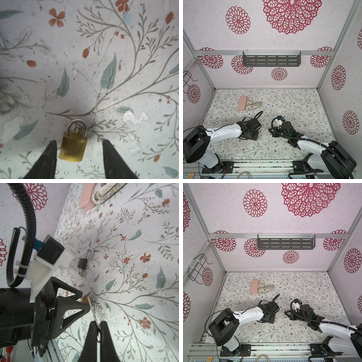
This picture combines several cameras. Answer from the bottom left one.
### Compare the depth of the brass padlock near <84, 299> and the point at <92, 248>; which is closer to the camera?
brass padlock near <84, 299>

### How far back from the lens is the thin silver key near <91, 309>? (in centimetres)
22

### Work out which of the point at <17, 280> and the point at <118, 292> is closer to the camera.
point at <17, 280>

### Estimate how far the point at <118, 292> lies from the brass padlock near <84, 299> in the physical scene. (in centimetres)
9

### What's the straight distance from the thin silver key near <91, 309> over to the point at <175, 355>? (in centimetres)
14

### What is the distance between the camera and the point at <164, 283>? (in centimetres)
13

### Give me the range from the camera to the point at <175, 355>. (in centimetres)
11

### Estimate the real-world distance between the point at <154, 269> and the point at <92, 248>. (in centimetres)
18

